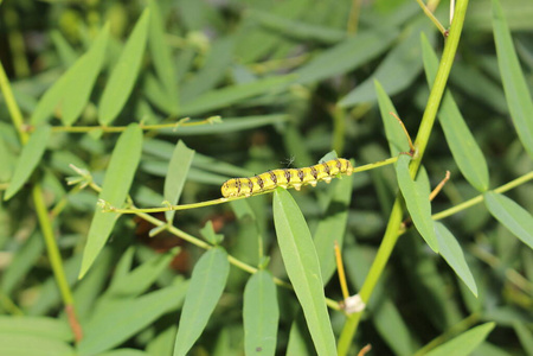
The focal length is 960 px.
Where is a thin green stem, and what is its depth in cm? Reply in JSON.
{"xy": [141, 126], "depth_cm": 25.8}
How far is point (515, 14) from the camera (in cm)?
34.9
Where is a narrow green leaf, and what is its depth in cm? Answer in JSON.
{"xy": [457, 129], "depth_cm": 25.5}
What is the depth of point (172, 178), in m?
0.24
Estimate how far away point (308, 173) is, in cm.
22.8
